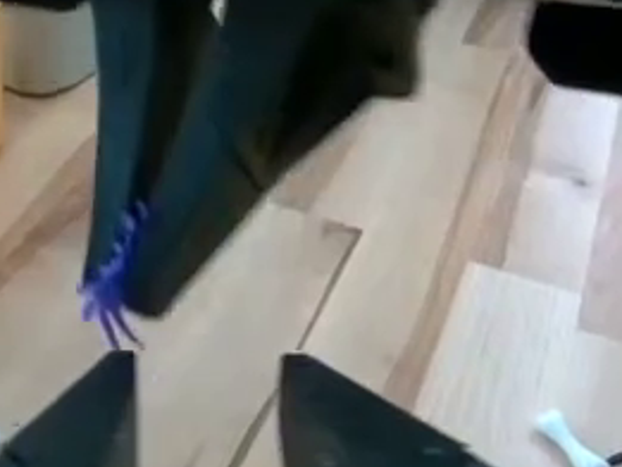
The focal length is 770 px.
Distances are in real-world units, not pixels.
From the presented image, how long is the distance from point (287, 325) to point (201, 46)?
152mm

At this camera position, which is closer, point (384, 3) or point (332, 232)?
point (384, 3)

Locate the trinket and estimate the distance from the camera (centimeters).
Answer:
[115,284], 14.3 centimeters

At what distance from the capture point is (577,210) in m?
0.369

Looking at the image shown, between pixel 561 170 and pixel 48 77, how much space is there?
0.259 meters

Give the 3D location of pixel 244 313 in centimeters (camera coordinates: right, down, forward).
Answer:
(-2.7, 3.1, 30.2)

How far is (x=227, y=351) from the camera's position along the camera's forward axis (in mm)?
286

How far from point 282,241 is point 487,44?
0.215m

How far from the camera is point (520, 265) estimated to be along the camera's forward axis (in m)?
0.338

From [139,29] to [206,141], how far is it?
0.028 metres

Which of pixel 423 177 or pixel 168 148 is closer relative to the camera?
pixel 168 148

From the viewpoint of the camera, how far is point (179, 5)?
15.9 cm

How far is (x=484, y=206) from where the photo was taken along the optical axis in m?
0.365

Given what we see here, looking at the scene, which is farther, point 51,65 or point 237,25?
point 51,65

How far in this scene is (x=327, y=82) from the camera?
0.554 feet

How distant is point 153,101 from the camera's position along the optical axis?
0.495 ft

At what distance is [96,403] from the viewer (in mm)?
83

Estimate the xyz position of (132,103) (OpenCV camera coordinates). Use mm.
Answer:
(-35, -26, 149)
